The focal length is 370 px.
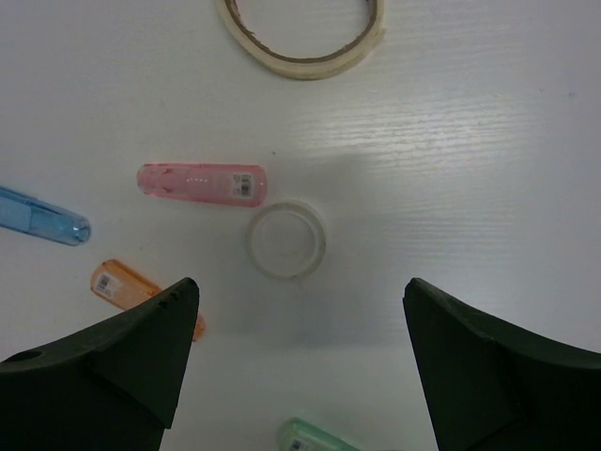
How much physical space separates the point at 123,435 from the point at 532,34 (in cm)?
26.4

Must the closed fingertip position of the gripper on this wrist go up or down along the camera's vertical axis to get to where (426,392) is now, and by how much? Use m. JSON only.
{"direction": "down", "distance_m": 0.031}

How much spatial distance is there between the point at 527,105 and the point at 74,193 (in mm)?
296

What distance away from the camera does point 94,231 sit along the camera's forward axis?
0.26m

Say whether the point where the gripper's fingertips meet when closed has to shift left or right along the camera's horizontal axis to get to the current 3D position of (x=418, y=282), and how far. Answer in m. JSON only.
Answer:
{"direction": "right", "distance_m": 0.043}

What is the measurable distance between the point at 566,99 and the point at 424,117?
0.08 meters

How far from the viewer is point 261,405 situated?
10.61 inches

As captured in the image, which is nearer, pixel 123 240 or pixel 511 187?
pixel 511 187

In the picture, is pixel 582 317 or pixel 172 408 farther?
pixel 582 317

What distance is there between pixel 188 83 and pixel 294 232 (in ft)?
0.38

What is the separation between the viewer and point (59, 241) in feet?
0.82

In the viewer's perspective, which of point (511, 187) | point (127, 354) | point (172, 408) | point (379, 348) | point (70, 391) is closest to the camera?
point (70, 391)

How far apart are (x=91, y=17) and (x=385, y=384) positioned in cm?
30.9

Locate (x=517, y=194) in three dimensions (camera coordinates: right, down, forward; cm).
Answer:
(13.0, -2.1, 22.4)

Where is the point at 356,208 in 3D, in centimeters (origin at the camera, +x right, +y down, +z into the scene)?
(3.3, -1.3, 23.6)

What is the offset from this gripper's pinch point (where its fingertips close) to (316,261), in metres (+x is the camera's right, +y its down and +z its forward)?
(0.010, -0.001, 0.094)

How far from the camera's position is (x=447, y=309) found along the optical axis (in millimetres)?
105

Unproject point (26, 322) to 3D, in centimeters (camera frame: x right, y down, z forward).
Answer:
(-21.0, 7.2, 27.6)

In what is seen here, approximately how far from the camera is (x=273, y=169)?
0.775 feet

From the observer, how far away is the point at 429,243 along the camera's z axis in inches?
9.26

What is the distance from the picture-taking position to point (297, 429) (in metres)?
0.26

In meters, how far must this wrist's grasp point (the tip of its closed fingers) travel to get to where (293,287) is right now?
0.10

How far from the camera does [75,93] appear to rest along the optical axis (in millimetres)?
240

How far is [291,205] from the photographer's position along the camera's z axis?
237 mm

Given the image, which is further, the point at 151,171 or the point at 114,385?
the point at 151,171

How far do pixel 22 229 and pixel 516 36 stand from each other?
13.19 inches

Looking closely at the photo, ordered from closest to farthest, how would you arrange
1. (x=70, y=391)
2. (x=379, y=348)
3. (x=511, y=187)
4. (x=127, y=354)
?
1. (x=70, y=391)
2. (x=127, y=354)
3. (x=511, y=187)
4. (x=379, y=348)
